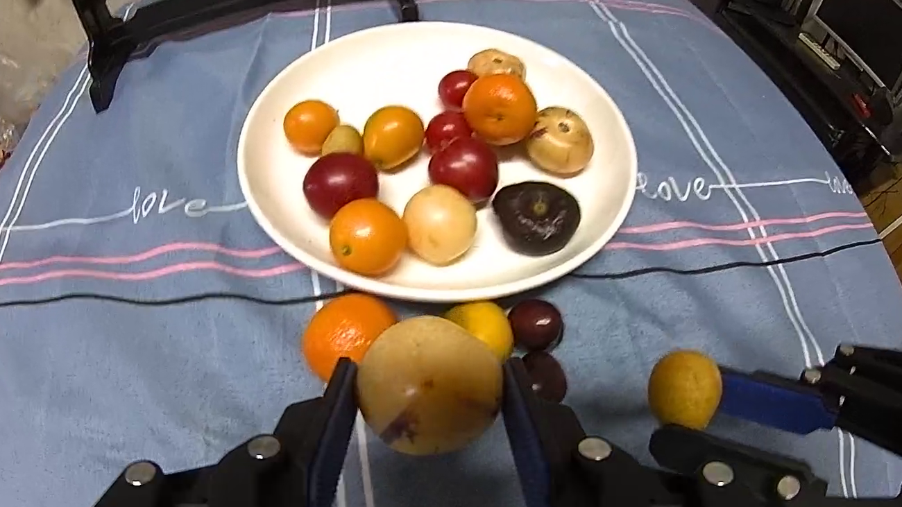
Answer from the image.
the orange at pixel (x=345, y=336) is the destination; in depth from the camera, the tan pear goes farther
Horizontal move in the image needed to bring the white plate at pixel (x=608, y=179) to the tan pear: left.
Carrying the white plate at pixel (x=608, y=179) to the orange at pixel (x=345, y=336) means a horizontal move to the left in the frame.
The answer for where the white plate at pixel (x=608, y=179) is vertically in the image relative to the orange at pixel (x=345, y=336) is up.
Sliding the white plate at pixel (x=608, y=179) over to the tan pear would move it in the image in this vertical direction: down.
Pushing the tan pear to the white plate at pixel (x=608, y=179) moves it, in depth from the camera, farther
